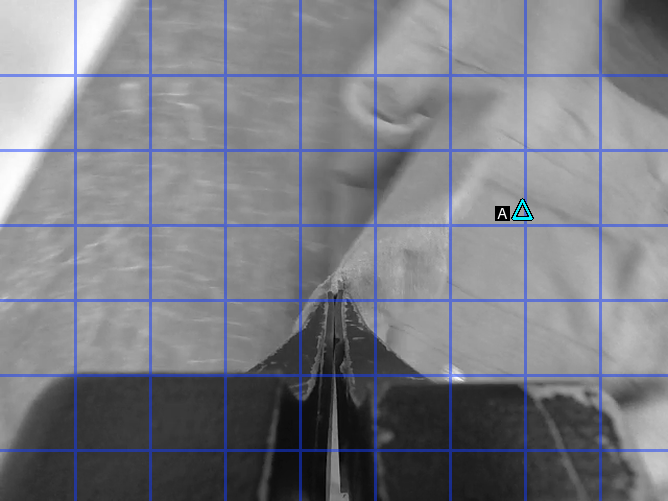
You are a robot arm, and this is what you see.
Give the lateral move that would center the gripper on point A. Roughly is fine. right 13 cm
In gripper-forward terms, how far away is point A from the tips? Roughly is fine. about 13 cm
